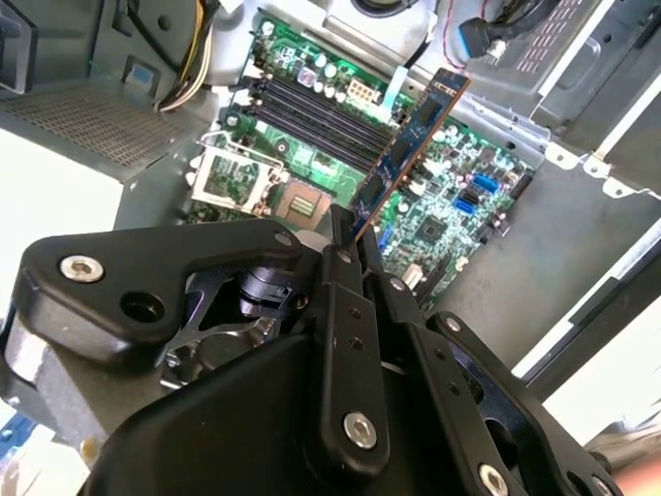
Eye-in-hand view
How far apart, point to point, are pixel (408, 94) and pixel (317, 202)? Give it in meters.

0.112 m

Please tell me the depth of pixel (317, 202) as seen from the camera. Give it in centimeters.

34.7 cm

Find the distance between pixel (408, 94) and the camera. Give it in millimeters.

315 mm

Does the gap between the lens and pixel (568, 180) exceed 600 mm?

no

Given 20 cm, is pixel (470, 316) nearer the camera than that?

no

